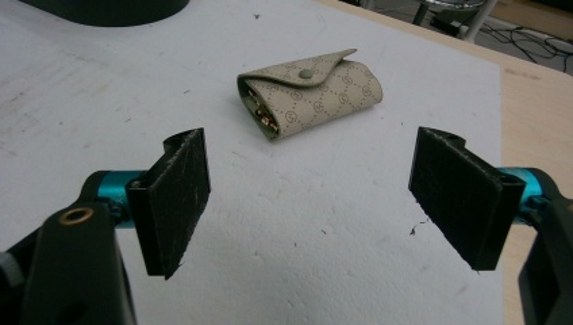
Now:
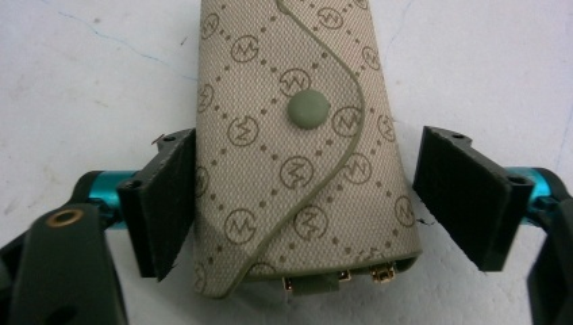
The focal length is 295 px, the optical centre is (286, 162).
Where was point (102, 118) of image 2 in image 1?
[161, 84]
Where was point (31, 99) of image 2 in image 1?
[129, 76]
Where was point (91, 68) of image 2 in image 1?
[157, 68]
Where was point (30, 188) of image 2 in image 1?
[128, 104]
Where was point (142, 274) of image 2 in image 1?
on the gripper
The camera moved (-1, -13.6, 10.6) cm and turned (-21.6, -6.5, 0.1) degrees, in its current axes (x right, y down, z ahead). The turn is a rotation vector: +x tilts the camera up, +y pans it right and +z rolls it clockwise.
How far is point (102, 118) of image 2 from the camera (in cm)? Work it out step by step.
In image 1: (161, 84)
Lens distortion: small
With the camera's turn undone = (161, 84) rotated by (21.6, 6.5, -0.1) degrees = (179, -48)
Parallax in y = -48 - 118 = -166 px
Pixels from centre = -48 - 162 = -210 px
Depth = (focal length * move down - pixels from centre * move ahead) / parallax = (295 * (-13.6) - (-210) * 10.6) / (-166) = (-4012 - (-2226)) / (-166) = -1786 / (-166) = 10.8 cm
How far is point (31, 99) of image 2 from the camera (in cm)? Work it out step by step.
In image 1: (129, 76)
Lens distortion: small
With the camera's turn undone = (129, 76) rotated by (21.6, 6.5, -0.1) degrees = (143, -57)
Parallax in y = -57 - 99 = -156 px
Pixels from centre = -57 - 162 = -219 px
Depth = (focal length * move down - pixels from centre * move ahead) / parallax = (295 * (-13.6) - (-219) * 10.6) / (-156) = (-4012 - (-2321.4)) / (-156) = -1690.6 / (-156) = 10.8 cm
